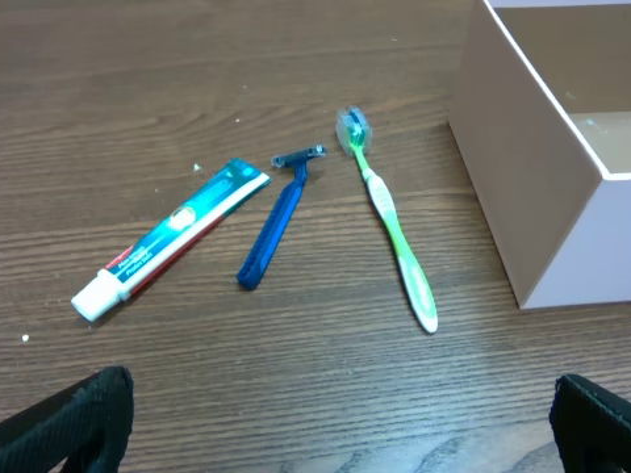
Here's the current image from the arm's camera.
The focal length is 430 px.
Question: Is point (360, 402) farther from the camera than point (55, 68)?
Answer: no

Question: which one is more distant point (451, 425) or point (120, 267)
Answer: point (120, 267)

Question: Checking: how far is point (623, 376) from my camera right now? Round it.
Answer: 8 inches

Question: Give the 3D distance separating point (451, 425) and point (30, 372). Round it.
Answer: 8 inches

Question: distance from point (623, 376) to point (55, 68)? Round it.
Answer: 21 inches

